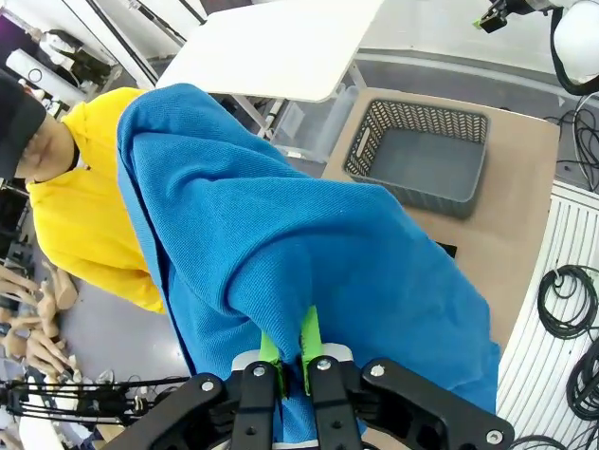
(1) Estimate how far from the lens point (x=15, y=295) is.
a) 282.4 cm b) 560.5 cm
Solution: a)
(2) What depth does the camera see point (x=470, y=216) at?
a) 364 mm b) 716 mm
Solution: b)
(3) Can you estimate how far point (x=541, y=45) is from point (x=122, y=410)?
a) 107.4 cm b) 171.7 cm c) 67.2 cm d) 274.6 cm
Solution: d)
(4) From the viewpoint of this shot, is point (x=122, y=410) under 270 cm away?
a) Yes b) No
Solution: a)
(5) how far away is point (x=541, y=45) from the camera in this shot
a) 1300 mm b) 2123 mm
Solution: a)
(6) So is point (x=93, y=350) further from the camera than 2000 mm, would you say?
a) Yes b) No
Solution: a)
